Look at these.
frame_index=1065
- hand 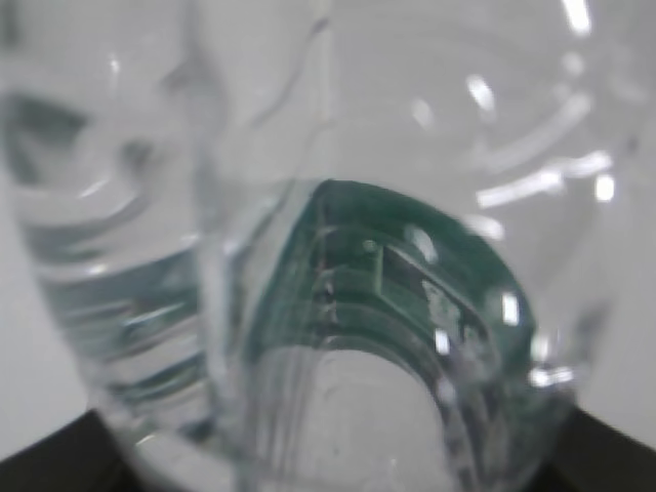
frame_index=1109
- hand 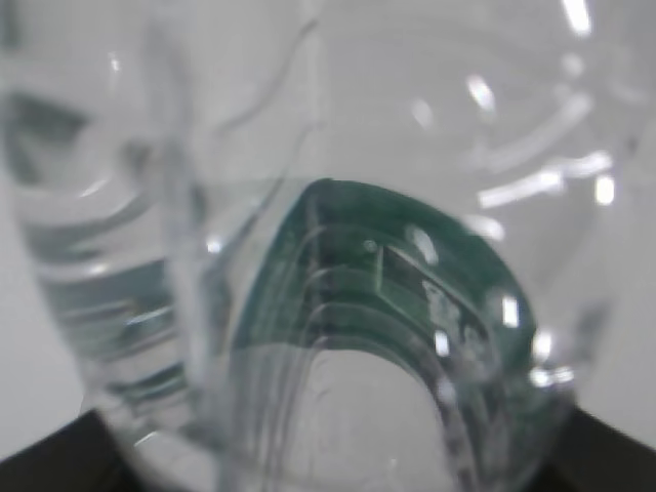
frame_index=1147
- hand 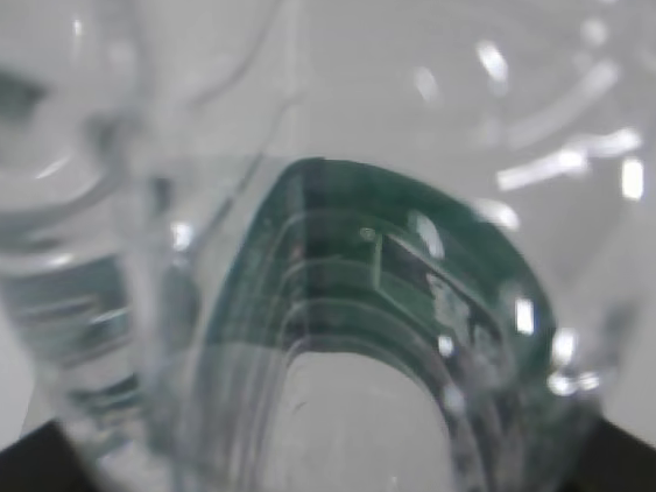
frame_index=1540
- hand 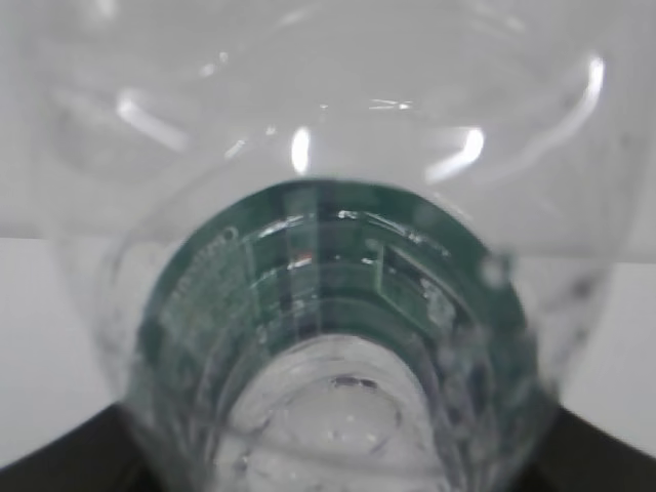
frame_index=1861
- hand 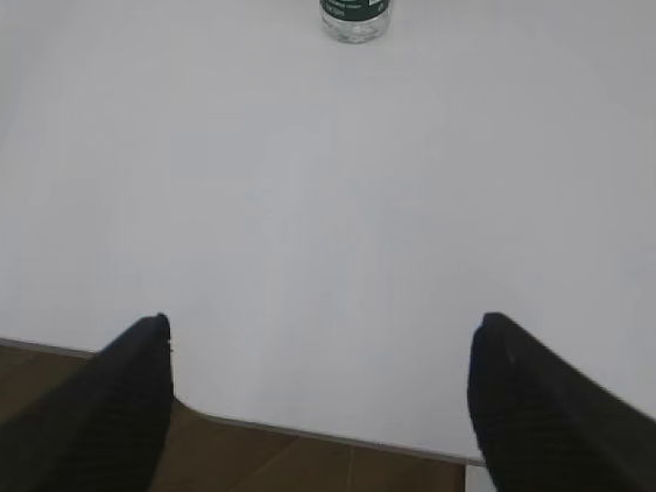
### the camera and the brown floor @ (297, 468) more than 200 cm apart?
No

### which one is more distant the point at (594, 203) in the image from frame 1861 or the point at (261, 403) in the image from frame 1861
point at (594, 203) in the image from frame 1861

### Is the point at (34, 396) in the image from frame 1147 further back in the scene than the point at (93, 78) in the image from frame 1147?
Yes

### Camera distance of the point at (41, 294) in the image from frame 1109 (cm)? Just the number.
37.6

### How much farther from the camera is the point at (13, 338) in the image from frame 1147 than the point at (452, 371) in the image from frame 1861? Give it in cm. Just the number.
8.1

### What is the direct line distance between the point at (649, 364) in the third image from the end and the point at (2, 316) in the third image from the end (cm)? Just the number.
42.7

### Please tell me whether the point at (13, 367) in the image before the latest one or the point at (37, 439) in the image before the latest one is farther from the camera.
point at (13, 367) in the image before the latest one

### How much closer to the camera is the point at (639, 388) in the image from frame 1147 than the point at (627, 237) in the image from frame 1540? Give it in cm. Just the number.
10.1

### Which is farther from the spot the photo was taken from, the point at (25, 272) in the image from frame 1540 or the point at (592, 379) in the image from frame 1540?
point at (25, 272) in the image from frame 1540

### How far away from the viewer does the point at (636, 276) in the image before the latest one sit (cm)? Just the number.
43.6

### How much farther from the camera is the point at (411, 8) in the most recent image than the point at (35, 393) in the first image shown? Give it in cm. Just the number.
11.3

